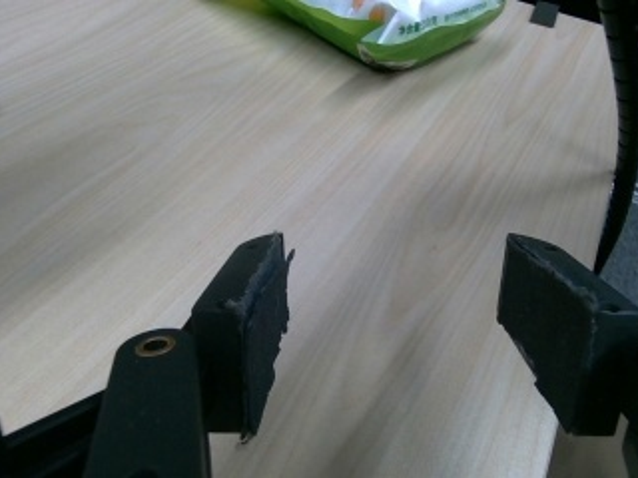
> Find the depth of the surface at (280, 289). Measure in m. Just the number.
0.095
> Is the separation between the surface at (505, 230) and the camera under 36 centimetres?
yep
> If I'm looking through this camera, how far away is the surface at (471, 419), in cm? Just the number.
14.5
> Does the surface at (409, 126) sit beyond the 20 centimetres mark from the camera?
yep
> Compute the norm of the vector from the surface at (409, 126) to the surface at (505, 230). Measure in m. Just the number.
0.088
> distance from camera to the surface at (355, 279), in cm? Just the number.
18.2
